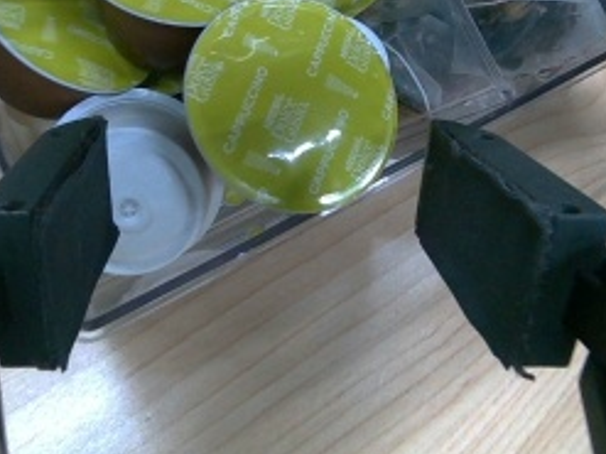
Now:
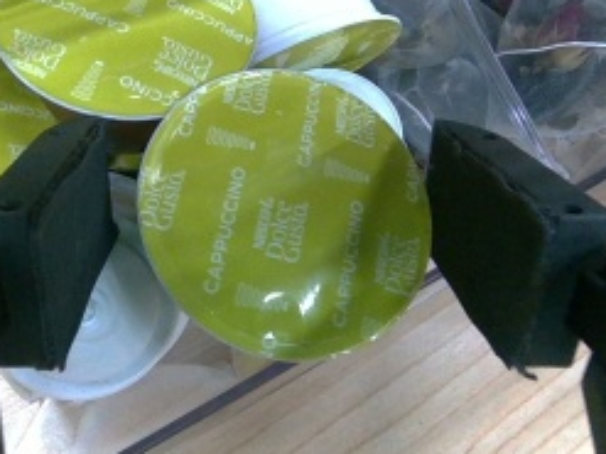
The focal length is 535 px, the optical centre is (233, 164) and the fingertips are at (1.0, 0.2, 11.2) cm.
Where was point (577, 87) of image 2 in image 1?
[522, 33]
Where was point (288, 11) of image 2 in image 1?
out of view
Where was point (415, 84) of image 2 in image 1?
[397, 32]
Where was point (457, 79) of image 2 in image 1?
[428, 30]
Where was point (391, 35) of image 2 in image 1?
out of view
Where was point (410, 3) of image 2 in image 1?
out of view
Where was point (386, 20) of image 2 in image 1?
out of view
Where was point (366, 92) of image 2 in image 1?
[365, 31]
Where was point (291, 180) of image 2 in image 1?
[300, 84]
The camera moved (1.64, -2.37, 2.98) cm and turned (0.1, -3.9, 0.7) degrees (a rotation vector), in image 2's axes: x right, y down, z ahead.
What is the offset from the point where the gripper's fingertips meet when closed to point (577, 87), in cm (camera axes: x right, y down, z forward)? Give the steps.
In image 1: (522, 33)
Lens distortion: small
Corrected for the turn = (522, 33) rotated by (-0.1, 3.9, -0.7) degrees = (569, 25)
Shift in y = 25 - 87 = -62 px
Pixels from centre = 25 - 164 = -139 px
Depth = (focal length * move down - pixels from centre * move ahead) / shift = (535 * (-2.37) - (-139) * 2.98) / (-62) = (-1267.95 - (-414.22)) / (-62) = -853.73 / (-62) = 13.8 cm
Right of the camera = (x - centre x) * depth / focal length = (577 - 233) * 13.8 / 535 = 8.9 cm
Down from the camera = (y - centre y) * depth / focal length = (87 - 164) * 13.8 / 535 = -2.0 cm
Offset = (right, down, depth) - fingertips = (8.9, -2.0, 13.8) - (1.0, 0.2, 11.2) = (7.9, -2.2, 2.6) cm
Between the fingers? no
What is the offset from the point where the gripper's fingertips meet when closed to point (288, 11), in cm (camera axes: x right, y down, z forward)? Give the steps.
In image 1: out of view, so can't triangulate
Depth ~ 11.8 cm
Right of the camera = (x - centre x) * depth / focal length = (288 - 233) * 11.8 / 535 = 1.2 cm
Down from the camera = (y - centre y) * depth / focal length = (11 - 164) * 11.8 / 535 = -3.4 cm
Offset = (right, down, depth) - fingertips = (1.2, -3.4, 11.8) - (1.0, 0.2, 11.2) = (0.2, -3.6, 0.6) cm
Between the fingers? no
